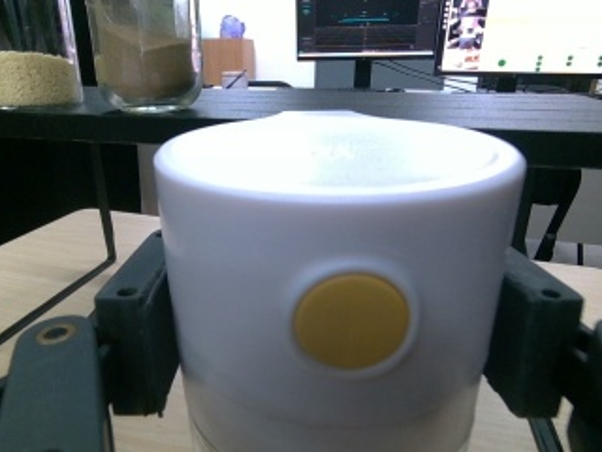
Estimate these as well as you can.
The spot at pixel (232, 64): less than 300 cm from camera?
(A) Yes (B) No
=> B
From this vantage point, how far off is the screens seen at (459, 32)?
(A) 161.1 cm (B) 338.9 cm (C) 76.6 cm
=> A
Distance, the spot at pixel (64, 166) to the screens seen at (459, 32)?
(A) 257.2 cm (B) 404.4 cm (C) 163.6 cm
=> C
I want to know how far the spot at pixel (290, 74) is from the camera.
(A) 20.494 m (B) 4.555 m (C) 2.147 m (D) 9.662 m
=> B
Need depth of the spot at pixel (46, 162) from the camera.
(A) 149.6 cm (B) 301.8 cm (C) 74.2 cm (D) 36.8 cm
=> A
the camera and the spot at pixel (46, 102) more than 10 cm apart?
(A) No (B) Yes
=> B
